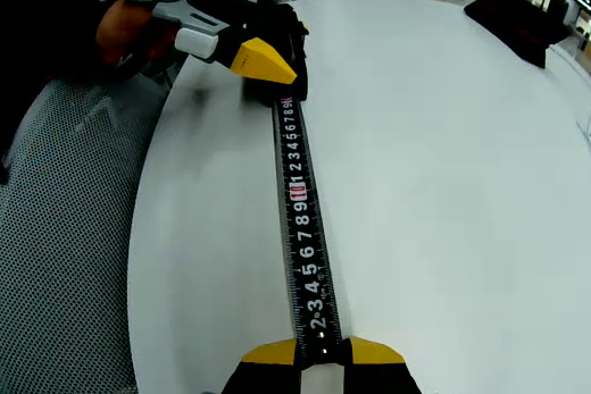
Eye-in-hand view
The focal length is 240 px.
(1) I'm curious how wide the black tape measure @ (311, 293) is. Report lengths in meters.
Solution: 0.022
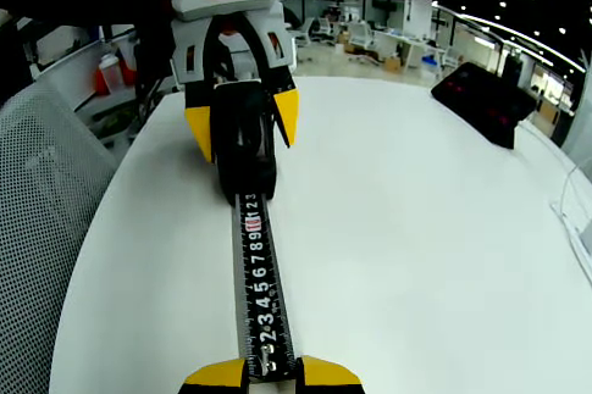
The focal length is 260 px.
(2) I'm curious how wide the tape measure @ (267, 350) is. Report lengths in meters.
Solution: 0.025
